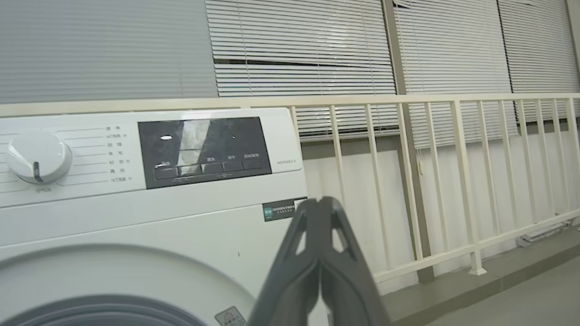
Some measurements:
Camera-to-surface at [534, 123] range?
About 1.86 m.
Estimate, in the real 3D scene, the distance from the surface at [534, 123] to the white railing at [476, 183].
About 0.62 m.
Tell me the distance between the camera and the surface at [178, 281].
About 0.41 m.
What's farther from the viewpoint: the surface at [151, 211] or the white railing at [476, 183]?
The white railing at [476, 183].
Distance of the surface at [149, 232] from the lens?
About 0.40 m.
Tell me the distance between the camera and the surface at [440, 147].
About 1.62 m.
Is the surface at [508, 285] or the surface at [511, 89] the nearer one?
The surface at [508, 285].
